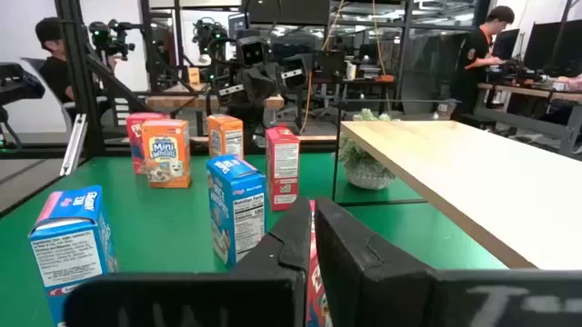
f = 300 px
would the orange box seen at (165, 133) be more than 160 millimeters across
No
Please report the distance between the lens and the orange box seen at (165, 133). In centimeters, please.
53.1 centimeters
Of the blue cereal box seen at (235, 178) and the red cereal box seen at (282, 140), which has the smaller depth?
The blue cereal box
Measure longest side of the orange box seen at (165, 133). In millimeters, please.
127 millimeters
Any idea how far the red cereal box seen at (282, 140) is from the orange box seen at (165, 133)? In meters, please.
0.230 meters
